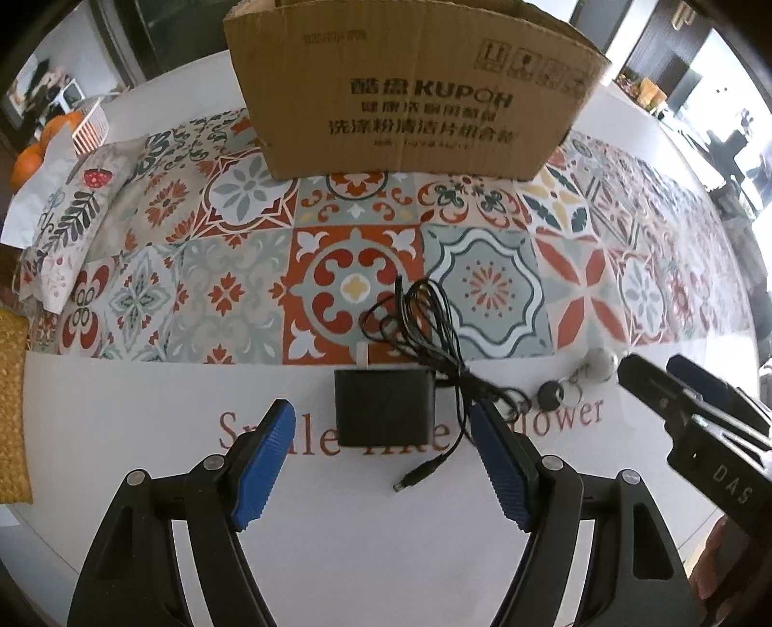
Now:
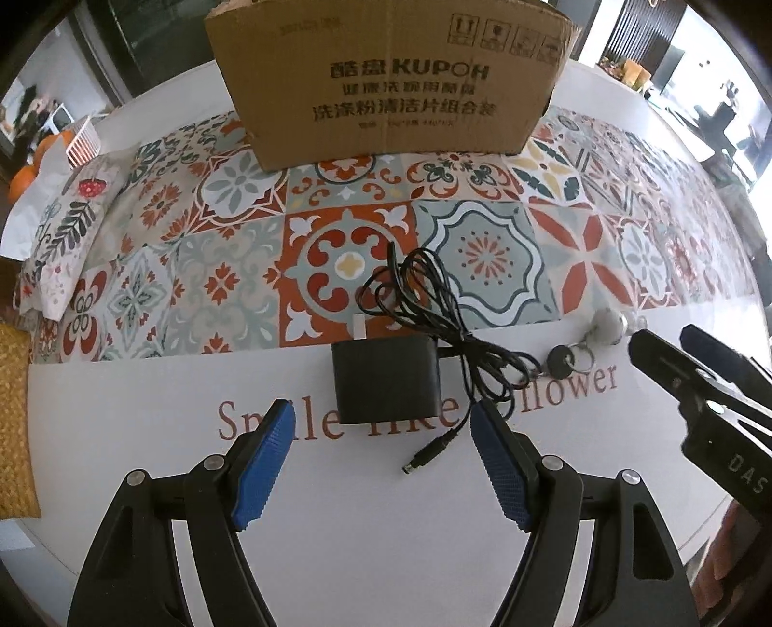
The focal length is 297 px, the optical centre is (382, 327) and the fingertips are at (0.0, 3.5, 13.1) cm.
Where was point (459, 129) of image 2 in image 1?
[475, 153]
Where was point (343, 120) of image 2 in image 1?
[358, 136]
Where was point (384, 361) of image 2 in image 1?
[383, 389]
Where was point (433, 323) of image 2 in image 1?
[432, 356]
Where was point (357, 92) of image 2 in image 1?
[376, 110]
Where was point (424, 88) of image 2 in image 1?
[445, 111]
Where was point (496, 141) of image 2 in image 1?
[510, 167]
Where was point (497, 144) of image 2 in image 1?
[510, 170]
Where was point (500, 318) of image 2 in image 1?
[496, 350]
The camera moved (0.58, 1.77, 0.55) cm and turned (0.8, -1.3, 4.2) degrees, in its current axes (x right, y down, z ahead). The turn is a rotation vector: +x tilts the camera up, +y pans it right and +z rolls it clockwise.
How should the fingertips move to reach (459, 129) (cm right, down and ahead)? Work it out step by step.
Match in image 1: (475, 153)
Lens distortion: too large to triangulate
Estimated depth ~ 19.0 cm
Right of the camera ~ 6.1 cm
Down from the camera ~ -15.6 cm
From the fingertips = (right, down, depth) - fingertips = (6.1, -15.6, 19.0) - (0.0, 3.5, 13.1) = (6.1, -19.1, 5.9) cm
Is that point where the fingertips would close? no
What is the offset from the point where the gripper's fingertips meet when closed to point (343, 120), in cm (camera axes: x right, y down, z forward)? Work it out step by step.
Match in image 1: (358, 136)
Lens distortion: too large to triangulate
Estimated depth ~ 17.4 cm
Right of the camera ~ -2.8 cm
Down from the camera ~ -14.9 cm
From the fingertips = (right, down, depth) - fingertips = (-2.8, -14.9, 17.4) - (0.0, 3.5, 13.1) = (-2.8, -18.4, 4.3) cm
Is that point where the fingertips would close? no
